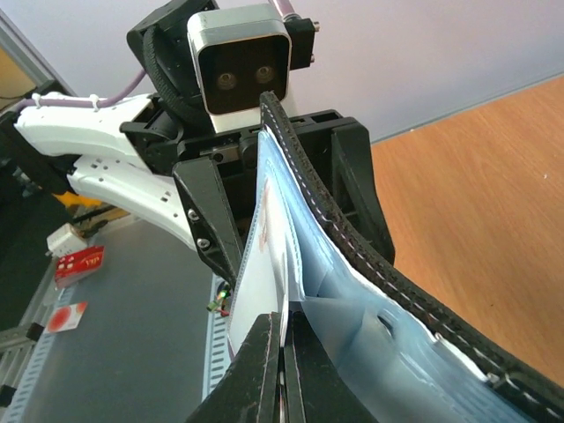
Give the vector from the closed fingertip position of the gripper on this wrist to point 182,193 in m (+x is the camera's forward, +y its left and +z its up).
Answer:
(0.076, 0.048, 0.042)

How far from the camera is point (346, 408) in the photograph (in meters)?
0.053

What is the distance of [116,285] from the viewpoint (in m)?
0.673

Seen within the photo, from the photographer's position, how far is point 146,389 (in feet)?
1.617

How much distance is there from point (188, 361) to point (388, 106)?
1.930 feet

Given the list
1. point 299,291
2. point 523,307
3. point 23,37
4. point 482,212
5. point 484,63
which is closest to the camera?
point 299,291

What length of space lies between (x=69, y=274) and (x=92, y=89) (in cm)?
37.2

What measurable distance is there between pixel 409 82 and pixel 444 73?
6.7 centimetres

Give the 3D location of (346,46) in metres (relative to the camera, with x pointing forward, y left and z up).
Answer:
(0.610, -0.119, 0.288)

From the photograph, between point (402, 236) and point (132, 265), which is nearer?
point (402, 236)

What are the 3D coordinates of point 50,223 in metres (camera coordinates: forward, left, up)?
(2.856, 1.904, -0.120)

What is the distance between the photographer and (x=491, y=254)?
0.435 metres

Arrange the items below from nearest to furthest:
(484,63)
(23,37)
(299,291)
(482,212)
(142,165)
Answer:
(299,291), (142,165), (482,212), (23,37), (484,63)

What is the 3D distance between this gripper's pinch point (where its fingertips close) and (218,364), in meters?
0.430

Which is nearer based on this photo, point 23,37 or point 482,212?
point 482,212

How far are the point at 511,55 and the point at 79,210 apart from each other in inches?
42.21

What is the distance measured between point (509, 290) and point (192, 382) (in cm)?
41.9

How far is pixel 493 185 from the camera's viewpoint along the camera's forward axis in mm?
501

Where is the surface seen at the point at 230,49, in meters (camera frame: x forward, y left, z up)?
(0.148, 0.021, 0.068)

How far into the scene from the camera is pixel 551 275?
392 millimetres

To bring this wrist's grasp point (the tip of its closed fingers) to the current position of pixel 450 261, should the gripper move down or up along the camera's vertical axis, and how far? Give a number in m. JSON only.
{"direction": "down", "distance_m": 0.034}

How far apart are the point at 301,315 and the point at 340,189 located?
10.8 cm

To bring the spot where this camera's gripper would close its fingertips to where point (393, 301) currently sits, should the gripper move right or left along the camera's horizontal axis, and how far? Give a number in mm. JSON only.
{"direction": "right", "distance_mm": 25}

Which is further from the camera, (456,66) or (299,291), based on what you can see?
(456,66)

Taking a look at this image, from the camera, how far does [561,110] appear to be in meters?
0.542

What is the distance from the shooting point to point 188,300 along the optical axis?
57.6cm

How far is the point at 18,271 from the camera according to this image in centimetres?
254.4
